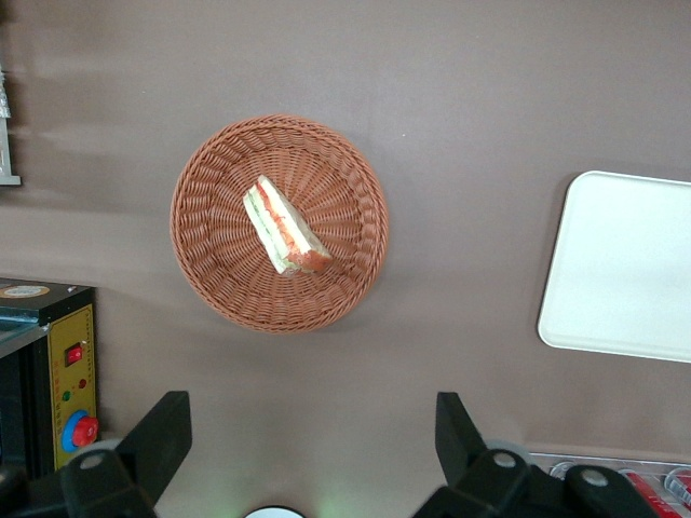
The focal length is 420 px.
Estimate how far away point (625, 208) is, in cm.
59.6
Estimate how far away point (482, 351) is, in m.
0.648
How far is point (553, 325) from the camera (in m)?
0.632
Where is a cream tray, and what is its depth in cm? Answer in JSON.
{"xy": [626, 263], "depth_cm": 61.3}
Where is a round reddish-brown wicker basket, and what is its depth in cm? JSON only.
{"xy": [216, 270], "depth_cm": 60.8}
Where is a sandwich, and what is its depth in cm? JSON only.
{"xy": [284, 227], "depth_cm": 51.1}
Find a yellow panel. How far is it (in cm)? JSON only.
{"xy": [66, 379], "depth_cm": 57.7}
